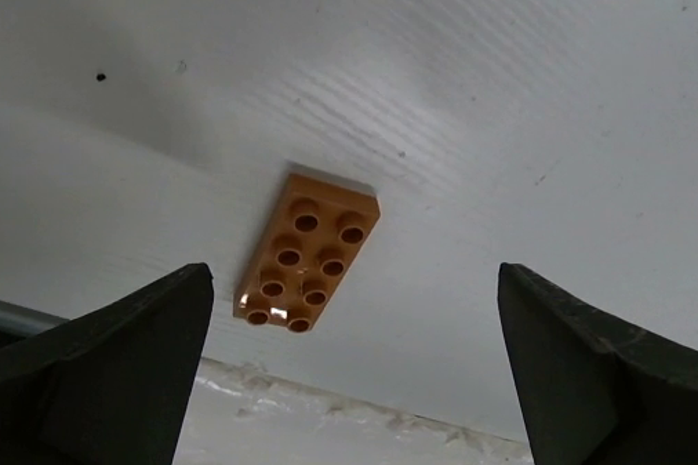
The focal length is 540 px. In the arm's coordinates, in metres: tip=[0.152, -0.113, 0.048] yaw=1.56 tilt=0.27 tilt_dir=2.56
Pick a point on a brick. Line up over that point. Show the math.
Brick: at (308, 250)
Spot straight below the gripper: (339, 205)
Error right in the picture ≈ -0.012 m
Error up in the picture ≈ -0.018 m
Picture right, in the arm's axes = (cos(yaw), sin(yaw)) = (cos(1.56), sin(1.56)) = (0.011, 1.000)
Picture up, in the arm's axes = (-sin(yaw), cos(yaw)) = (-1.000, 0.011)
Move = error right * picture right + error up * picture up = -0.012 * (0.011, 1.000) + (-0.018) * (-1.000, 0.011) = (0.018, -0.012) m
Target = tip + move = (0.152, -0.113) + (0.018, -0.012) = (0.170, -0.125) m
Distance to move = sqrt(0.018^2 + (-0.012)^2) = 0.022 m
Lined up before the move (within 0.02 m)? 0.022 >= 0.02, so no
